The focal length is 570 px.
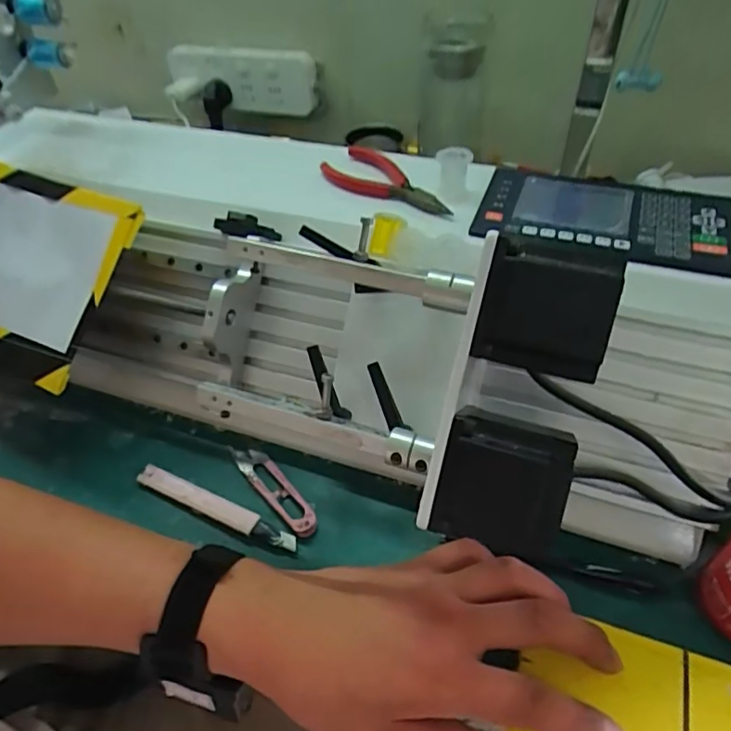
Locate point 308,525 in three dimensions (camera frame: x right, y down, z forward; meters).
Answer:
(-0.039, 0.109, 0.387)

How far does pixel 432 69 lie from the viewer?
0.593 meters

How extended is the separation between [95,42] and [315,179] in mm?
554

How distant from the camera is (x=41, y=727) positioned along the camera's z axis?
1.390ft

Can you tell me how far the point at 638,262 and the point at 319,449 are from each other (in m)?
0.254

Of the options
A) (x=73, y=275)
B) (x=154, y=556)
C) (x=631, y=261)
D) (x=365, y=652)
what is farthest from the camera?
(x=73, y=275)

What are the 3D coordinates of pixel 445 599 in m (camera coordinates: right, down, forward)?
(0.044, 0.128, 0.311)

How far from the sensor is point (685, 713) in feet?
0.987

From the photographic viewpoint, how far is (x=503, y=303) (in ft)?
0.825

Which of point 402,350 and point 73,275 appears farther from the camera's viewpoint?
point 73,275

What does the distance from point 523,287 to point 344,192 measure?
240 mm

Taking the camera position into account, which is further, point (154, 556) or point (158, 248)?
point (158, 248)

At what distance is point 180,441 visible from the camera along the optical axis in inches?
17.90

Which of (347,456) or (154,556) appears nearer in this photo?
(154,556)

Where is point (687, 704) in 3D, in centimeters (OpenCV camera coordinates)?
(17.2, 18.1, 30.4)

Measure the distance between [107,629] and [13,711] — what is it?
0.658 ft

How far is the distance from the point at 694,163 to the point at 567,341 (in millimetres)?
528

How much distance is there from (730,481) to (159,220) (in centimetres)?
43.4

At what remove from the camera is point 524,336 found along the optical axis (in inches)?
9.59

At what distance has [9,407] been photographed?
0.483 meters

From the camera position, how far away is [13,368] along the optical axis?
50.4 centimetres

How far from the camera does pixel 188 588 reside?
30.7cm

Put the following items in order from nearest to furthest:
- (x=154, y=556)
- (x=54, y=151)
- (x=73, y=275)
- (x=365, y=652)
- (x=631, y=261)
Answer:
1. (x=365, y=652)
2. (x=154, y=556)
3. (x=631, y=261)
4. (x=73, y=275)
5. (x=54, y=151)
